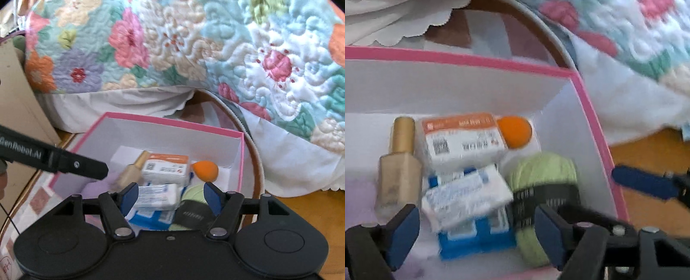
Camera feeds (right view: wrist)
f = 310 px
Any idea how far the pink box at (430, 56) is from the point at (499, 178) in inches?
5.4
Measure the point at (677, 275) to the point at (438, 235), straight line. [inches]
9.9
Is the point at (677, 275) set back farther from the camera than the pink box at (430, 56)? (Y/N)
N.
